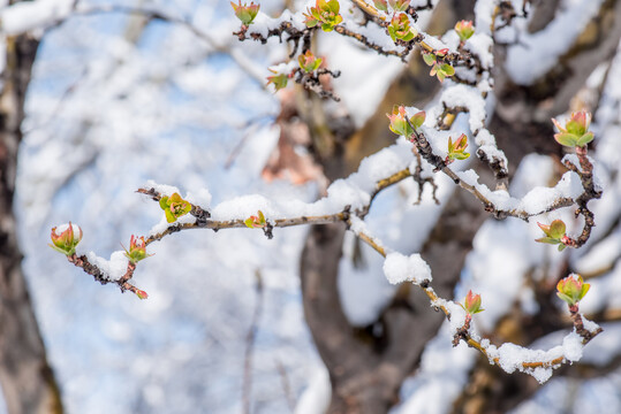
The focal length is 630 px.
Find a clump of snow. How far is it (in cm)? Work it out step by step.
Position in the image: (406, 268)
Opposite edges: (384, 265), (430, 273)
Apparent span = √((430 - 384)² + (273 - 265)²) = 47 px
True span ≈ 3.2 cm
Depth = focal length · true span / apparent span = 630 · 3.2 / 47 = 42.9 cm
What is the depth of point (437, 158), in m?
0.39
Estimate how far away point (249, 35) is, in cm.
46.4
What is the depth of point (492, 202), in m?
0.42
